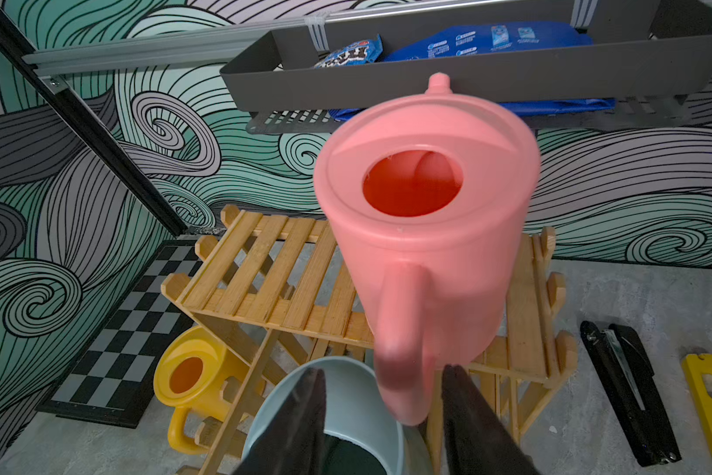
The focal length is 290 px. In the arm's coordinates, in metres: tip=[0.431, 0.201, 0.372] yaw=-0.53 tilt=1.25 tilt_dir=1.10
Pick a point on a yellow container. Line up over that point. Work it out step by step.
Yellow container: at (197, 364)
Going straight down, the gripper lands at: (382, 387)
Gap right in the image: about -0.290 m
Gap up in the image: about 0.111 m
Image right, in the arm's axes = (cos(yaw), sin(yaw)) = (cos(-0.53), sin(-0.53)) = (0.863, -0.506)
Image up, in the arm's axes = (-sin(yaw), cos(yaw)) = (0.506, 0.863)
Move = gap right * image right + gap up * image up = -0.290 * (0.863, -0.506) + 0.111 * (0.506, 0.863) = (-0.194, 0.243) m
Goal = tip + move = (0.431, 0.201) + (-0.194, 0.243) = (0.237, 0.444) m
Distance to move = sqrt((-0.194)^2 + 0.243^2) = 0.311 m
Lined up already (within 0.02 m)? 0.311 >= 0.02, so no
